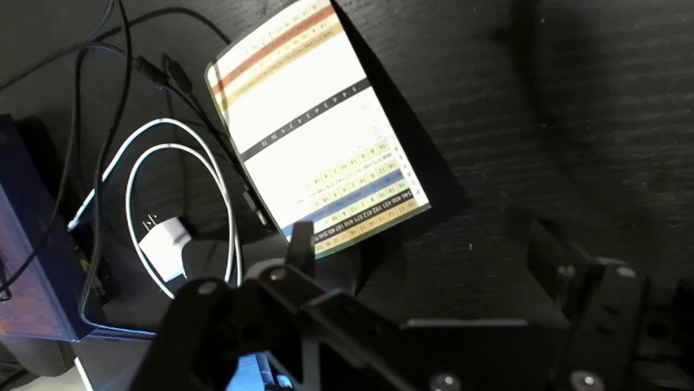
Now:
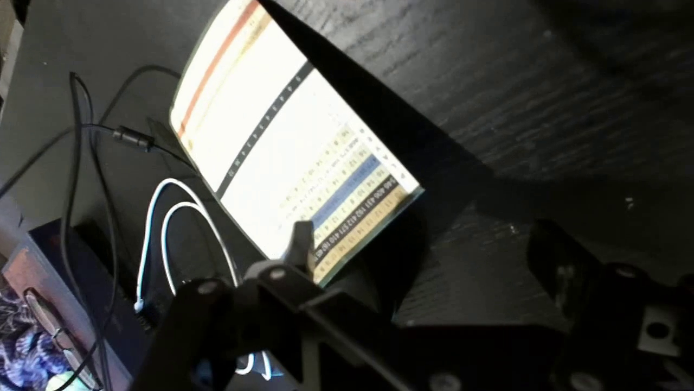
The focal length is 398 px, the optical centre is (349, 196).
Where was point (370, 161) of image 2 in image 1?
[396, 173]
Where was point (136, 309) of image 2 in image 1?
[69, 228]
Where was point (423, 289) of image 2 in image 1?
[385, 273]
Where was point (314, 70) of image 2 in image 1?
[370, 88]
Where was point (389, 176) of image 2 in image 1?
[407, 189]
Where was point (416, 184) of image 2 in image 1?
[426, 201]
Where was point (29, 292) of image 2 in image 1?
out of view
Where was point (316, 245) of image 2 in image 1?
[331, 225]
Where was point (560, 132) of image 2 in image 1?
[527, 191]
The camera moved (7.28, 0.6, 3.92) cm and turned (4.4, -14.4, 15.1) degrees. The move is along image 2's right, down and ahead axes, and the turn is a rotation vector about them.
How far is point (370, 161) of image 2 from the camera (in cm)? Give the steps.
In image 1: (396, 173)
Lens distortion: small
Without the rotation = (396, 173) rotated by (-4.4, 14.4, -15.1) degrees = (497, 177)
Disparity in x = 497 − 370 = 127 px
Pixels from centre = 497 − 349 = 148 px
Depth = (focal length × move right − pixels from centre × move ahead) / disparity = (398 × 7.28 − 148 × 3.92) / 127 = (2897.44 − 580.16) / 127 = 2317.28 / 127 = 18.2 cm
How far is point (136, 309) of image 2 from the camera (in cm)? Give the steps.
In image 1: (69, 228)
Lens distortion: small
Without the rotation = (69, 228) rotated by (-4.4, 14.4, -15.1) degrees = (214, 305)
Disparity in x = 214 − 136 = 78 px
Pixels from centre = 214 − 349 = -135 px
Depth = (focal length × move right − pixels from centre × move ahead) / disparity = (398 × 7.28 − (-135) × 3.92) / 78 = (2897.44 − (-529.2)) / 78 = 3426.64 / 78 = 43.9 cm
